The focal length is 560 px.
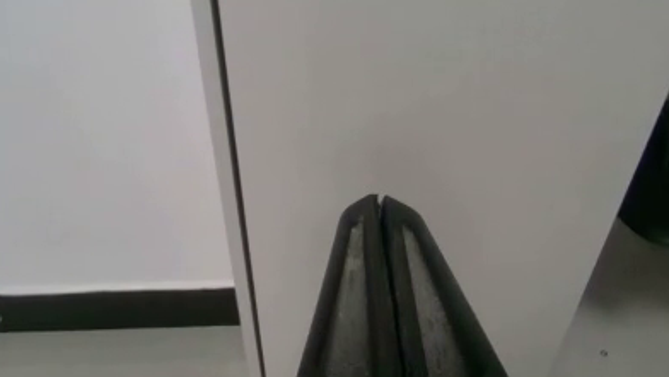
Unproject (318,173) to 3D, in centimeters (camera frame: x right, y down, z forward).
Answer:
(-1.0, -0.9, 33.3)

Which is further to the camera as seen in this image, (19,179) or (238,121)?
(19,179)

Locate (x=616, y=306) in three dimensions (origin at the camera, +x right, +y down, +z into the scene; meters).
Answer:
(0.346, 0.144, 0.678)

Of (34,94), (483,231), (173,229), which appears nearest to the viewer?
(483,231)

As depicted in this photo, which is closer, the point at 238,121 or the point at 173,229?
the point at 238,121

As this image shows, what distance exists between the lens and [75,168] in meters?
0.676

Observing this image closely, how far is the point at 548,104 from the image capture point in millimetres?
321

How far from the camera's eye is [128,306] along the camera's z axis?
80.4 centimetres

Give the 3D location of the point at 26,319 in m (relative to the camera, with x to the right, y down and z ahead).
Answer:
(-0.453, 0.193, 0.809)

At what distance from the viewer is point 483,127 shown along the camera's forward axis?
0.326 meters

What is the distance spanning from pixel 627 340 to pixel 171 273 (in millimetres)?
588

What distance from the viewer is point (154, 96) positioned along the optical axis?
628 mm

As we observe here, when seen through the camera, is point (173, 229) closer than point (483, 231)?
No

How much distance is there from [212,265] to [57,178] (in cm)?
22.4

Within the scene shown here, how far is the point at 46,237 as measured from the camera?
0.736 m

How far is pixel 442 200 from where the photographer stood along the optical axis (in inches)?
13.95

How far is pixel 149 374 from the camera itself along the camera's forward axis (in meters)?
0.771

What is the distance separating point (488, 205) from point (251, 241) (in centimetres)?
15.3

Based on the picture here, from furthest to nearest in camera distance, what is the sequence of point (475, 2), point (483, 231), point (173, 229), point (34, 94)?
point (173, 229) > point (34, 94) > point (483, 231) > point (475, 2)

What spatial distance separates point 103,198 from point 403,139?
1.650 feet

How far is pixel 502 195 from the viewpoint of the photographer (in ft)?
1.170

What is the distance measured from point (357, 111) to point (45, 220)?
56.6cm

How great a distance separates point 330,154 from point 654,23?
0.600ft
